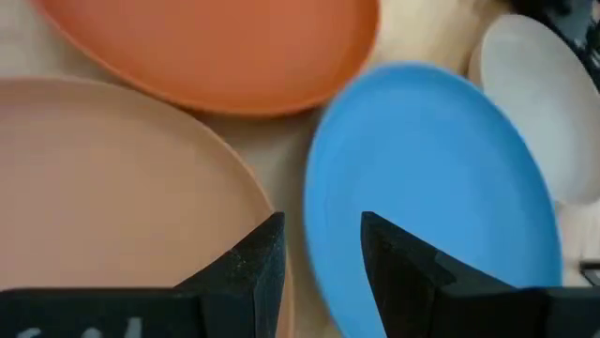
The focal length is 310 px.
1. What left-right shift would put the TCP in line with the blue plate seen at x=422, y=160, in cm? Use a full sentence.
To be in line with the blue plate seen at x=422, y=160, the fingertips should slide 7.9 centimetres to the right.
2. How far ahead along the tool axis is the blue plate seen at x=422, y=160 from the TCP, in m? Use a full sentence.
Along the tool axis, the blue plate seen at x=422, y=160 sits beyond the tool tip by 0.115 metres.
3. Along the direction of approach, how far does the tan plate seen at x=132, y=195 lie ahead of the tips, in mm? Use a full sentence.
The approach depth from the fingertips to the tan plate seen at x=132, y=195 is about 34 millimetres.
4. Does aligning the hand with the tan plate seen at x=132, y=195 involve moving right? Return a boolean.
False
